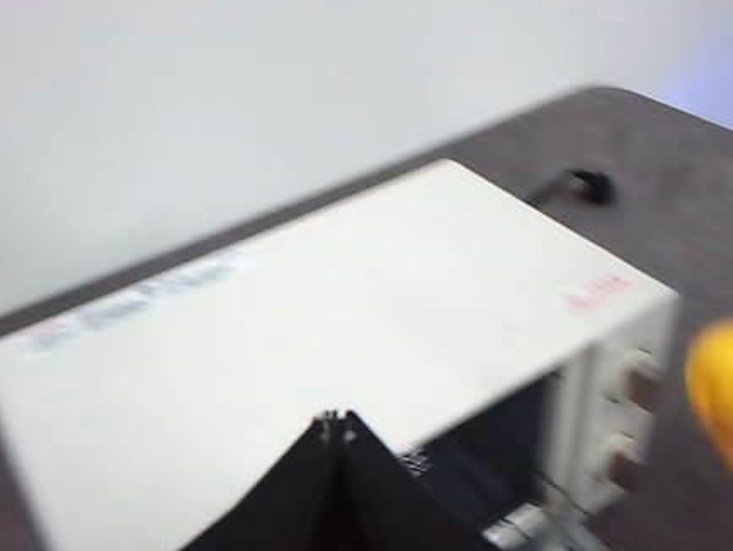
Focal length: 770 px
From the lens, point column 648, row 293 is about 0.45 m away.
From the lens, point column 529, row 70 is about 1.07 m away.
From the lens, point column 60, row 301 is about 0.81 m away.
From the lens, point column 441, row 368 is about 0.40 m away.
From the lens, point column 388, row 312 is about 0.44 m away.
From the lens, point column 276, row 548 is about 0.08 m away.
